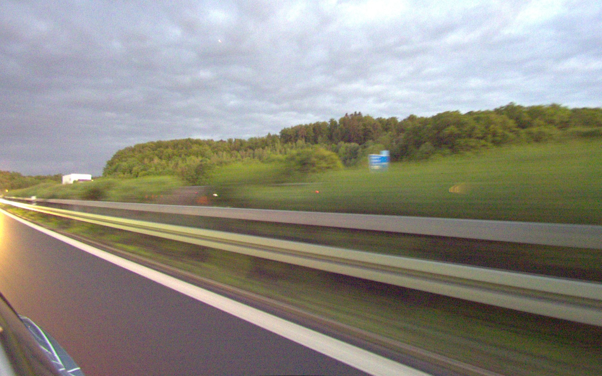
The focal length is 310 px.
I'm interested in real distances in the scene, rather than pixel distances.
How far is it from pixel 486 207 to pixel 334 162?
2886 inches

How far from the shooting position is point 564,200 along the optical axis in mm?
2711

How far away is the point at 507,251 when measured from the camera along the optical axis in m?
3.72

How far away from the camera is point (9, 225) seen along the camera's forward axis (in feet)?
50.6

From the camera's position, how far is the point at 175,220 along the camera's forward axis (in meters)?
8.78

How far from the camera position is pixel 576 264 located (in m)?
2.65

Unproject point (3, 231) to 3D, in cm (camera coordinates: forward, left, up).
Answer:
(1298, 1215, -178)

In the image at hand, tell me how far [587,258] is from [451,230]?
1.03 metres

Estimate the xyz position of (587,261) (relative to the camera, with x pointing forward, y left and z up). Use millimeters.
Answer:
(2831, -2638, -654)

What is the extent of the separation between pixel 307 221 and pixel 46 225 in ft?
52.0

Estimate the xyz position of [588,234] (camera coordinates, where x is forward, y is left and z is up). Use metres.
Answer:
(2.50, -2.34, -0.37)

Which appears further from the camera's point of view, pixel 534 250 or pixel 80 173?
pixel 80 173

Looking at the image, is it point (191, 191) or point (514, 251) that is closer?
point (514, 251)

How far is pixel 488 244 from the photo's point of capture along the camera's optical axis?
12.4 ft

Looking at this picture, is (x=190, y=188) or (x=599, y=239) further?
(x=190, y=188)

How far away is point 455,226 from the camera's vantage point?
3.14 meters

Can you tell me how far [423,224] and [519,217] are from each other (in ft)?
2.84

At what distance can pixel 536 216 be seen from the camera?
3031 mm

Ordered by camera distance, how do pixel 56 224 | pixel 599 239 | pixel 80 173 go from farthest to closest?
1. pixel 80 173
2. pixel 56 224
3. pixel 599 239

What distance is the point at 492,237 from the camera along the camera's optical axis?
2941 mm

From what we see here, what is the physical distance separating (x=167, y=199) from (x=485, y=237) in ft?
36.2

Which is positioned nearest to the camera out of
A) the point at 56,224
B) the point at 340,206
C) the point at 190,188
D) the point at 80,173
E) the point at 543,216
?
the point at 543,216

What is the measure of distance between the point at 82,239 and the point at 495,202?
37.1 ft
